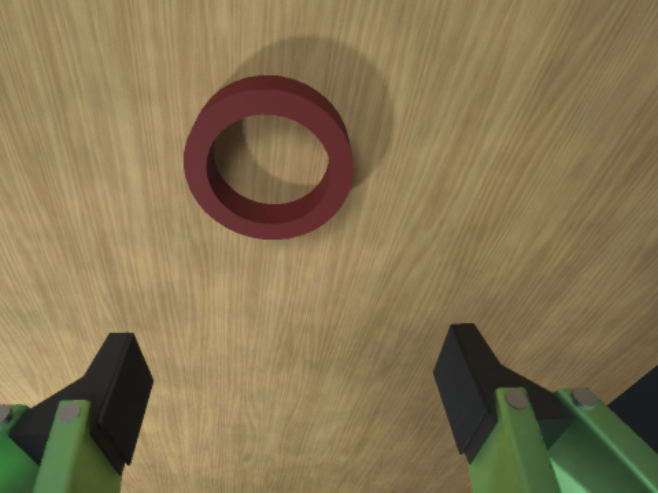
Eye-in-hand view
The spot at (328,240) appears at a camera distance of 30.9 centimetres.
Measured from the camera, the closer of the spot at (380,141) and the spot at (280,490) is the spot at (380,141).
Between the spot at (391,288) and the spot at (73,96), the one closer to the camera is the spot at (73,96).
Judging by eye, the spot at (176,337) is 38.1 centimetres from the camera.
Measured from the camera, the spot at (588,123) is 25.9 centimetres away.
